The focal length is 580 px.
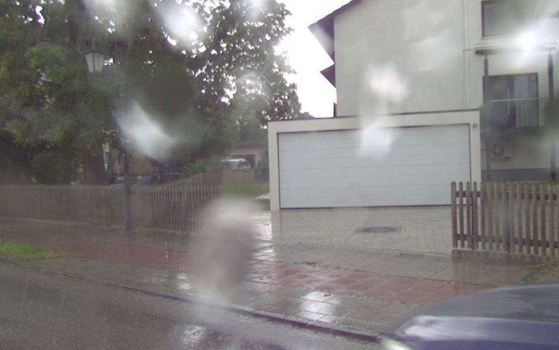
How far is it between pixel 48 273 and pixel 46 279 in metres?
0.45

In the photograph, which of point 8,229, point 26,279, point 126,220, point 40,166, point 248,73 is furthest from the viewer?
point 248,73

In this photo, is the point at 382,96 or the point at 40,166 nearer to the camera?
the point at 40,166

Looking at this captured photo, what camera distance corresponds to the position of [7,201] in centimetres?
1842

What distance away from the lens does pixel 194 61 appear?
20261 millimetres

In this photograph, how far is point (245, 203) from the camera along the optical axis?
59.5 ft

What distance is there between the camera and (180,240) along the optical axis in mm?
12638

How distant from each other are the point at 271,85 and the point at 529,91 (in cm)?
960

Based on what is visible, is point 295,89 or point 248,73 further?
point 248,73

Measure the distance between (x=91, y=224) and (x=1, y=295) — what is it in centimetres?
839

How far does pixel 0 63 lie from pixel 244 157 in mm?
36352

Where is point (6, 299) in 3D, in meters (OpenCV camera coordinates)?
(-10.06, 4.45, 21.35)

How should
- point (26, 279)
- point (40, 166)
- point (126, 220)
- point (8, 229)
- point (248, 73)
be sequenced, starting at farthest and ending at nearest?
point (248, 73), point (40, 166), point (8, 229), point (126, 220), point (26, 279)

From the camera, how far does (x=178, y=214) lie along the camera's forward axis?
42.5 feet

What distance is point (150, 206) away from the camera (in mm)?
13547

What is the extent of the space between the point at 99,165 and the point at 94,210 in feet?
13.6

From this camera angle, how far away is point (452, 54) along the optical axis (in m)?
21.7

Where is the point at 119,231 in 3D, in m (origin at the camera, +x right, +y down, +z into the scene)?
(-3.94, 1.35, 14.28)

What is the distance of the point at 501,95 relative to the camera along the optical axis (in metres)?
21.3

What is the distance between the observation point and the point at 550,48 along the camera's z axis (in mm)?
20791

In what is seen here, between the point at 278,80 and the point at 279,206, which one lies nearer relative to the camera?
the point at 279,206

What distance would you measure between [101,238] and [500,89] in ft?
49.6

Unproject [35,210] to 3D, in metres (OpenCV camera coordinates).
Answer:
(-7.28, 1.02, 17.32)
